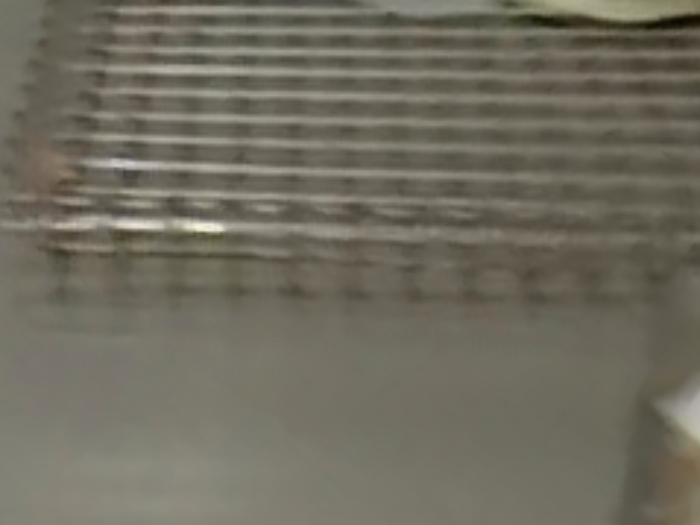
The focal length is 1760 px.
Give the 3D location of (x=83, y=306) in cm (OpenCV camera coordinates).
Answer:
(-11.6, 2.0, 76.8)

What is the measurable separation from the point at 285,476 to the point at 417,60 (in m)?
0.35

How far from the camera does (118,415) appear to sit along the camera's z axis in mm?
717

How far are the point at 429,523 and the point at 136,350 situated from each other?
177 millimetres

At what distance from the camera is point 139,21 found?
3.167ft

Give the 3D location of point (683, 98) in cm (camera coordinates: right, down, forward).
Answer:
(16.5, -8.2, 90.8)

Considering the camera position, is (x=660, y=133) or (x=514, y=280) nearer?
(x=514, y=280)

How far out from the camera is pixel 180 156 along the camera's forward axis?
2.783 feet

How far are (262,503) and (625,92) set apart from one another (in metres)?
0.35

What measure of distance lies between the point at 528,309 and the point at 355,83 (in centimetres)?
21.3

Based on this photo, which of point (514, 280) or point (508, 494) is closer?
point (508, 494)

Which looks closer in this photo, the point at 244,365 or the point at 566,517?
the point at 566,517

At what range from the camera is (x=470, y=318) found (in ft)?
2.49

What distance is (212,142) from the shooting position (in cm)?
86.1

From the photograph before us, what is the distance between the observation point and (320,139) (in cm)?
87.1

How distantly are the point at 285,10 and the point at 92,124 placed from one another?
0.572 ft

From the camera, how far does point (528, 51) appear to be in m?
0.95

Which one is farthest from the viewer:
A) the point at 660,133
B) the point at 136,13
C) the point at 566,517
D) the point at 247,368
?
the point at 136,13

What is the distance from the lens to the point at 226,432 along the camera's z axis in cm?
68.8

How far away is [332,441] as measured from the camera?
0.67m

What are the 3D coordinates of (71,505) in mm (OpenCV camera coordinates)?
(-107, 94, 678)

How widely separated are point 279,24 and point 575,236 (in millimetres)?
278

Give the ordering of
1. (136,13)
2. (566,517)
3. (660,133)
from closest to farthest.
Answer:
(566,517)
(660,133)
(136,13)
